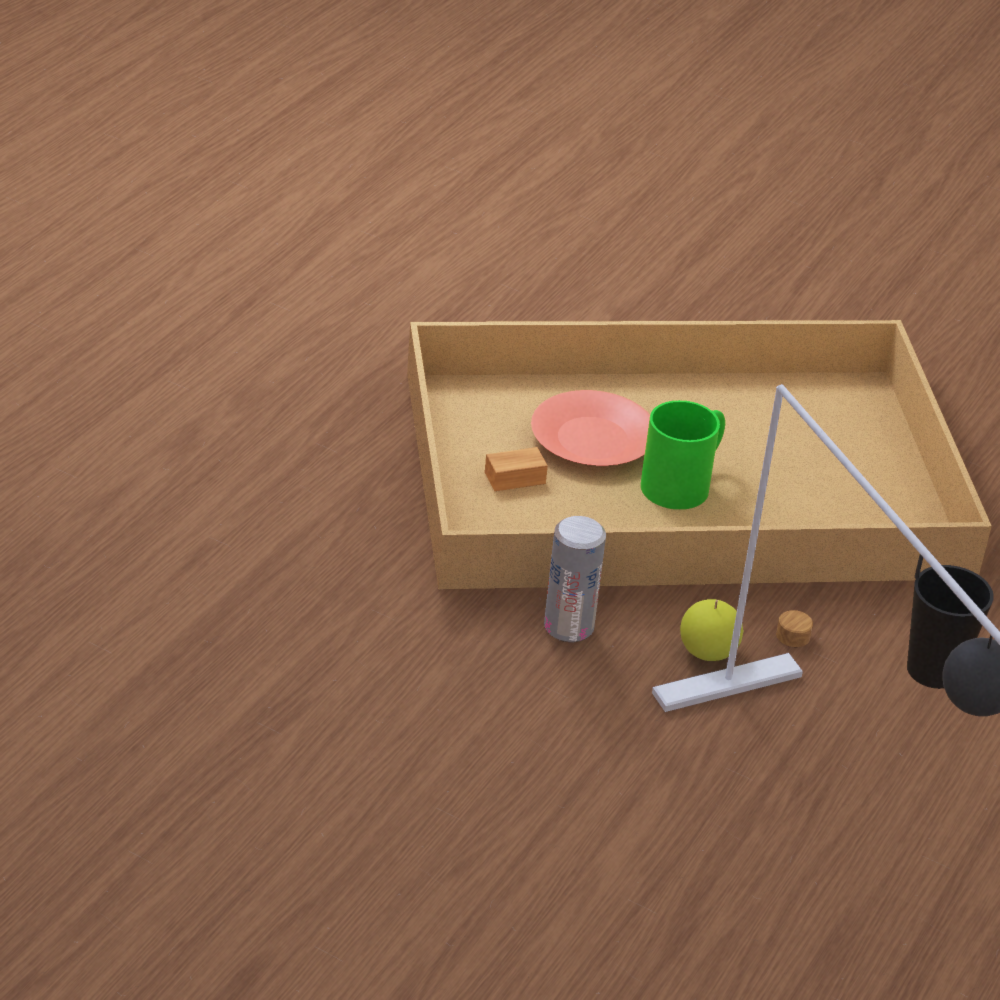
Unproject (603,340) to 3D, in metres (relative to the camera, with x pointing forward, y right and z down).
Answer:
(2.826, 0.124, -0.191)

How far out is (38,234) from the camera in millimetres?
3017

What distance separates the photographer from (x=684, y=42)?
3.57m

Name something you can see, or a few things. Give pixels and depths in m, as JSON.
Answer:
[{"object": "can", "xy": [574, 578], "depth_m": 2.411}, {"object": "cup", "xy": [942, 621], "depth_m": 2.012}]

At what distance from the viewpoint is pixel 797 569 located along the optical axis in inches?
100.92

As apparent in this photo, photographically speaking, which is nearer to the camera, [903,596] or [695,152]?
[903,596]

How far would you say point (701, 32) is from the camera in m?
3.60

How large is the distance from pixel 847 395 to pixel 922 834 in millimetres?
730

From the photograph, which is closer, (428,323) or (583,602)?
(583,602)

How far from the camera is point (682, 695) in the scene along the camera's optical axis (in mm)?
2400

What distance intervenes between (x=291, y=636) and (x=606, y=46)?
142.4 centimetres

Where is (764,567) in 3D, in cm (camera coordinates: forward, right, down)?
(255.6, 28.7, 7.3)

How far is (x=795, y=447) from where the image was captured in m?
2.77

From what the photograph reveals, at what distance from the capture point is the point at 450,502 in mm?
2637

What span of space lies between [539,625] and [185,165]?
101.9 centimetres

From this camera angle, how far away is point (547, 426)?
2.75 metres

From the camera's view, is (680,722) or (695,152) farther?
(695,152)

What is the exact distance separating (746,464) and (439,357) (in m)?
0.39
